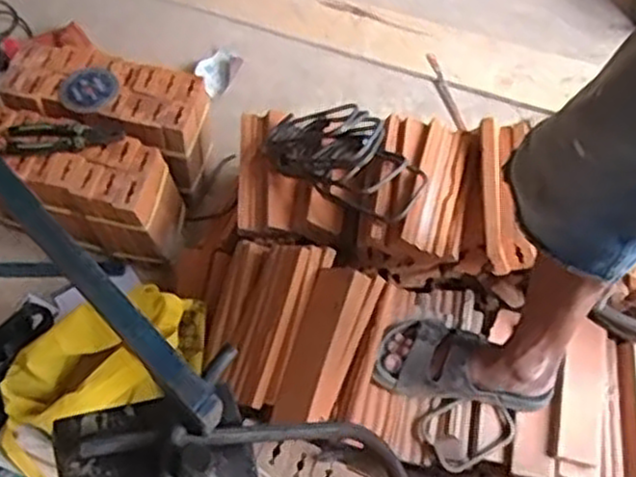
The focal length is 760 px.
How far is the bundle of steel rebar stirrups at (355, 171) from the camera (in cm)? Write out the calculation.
Edges: (280, 120), (420, 195)
Physical size ≈ 24.1 cm
Apparent size = √((420 - 280)² + (195 - 120)²) = 159 px
Distance = focal length · physical size / apparent size = 760 · 24.1 / 159 = 115.2 cm
